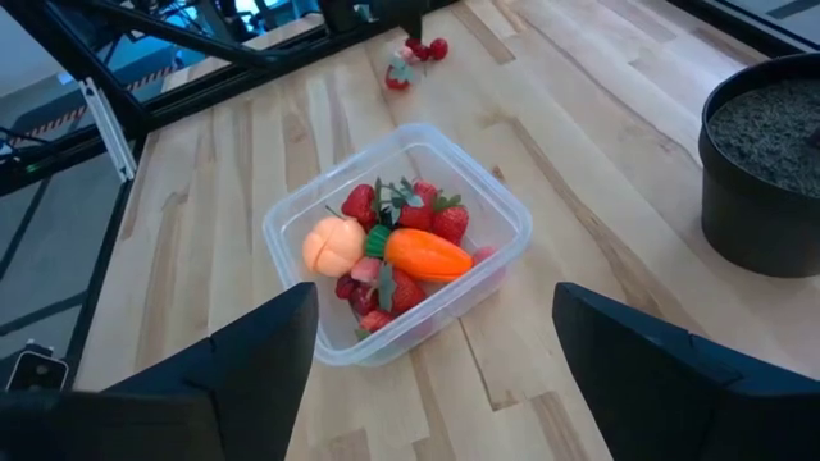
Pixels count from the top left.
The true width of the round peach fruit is 5.0 cm.
